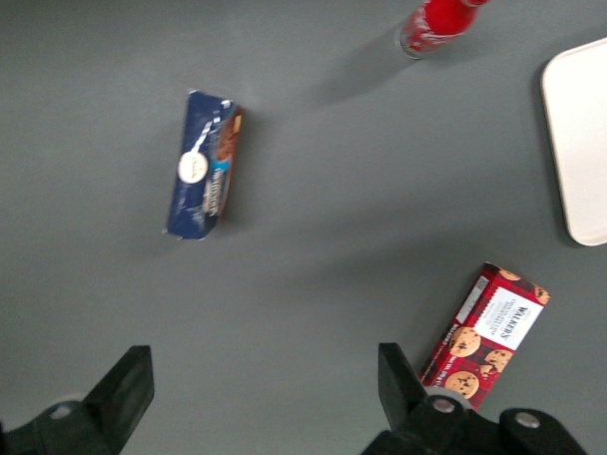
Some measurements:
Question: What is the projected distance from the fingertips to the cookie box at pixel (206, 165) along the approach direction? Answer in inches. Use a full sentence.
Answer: The forward distance from the fingertips along the gripper's axis to the cookie box at pixel (206, 165) is 10.2 in.

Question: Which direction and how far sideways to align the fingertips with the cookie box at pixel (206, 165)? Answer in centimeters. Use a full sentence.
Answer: Laterally, the cookie box at pixel (206, 165) lies away from the gripper tips by 7.5 cm to the left.

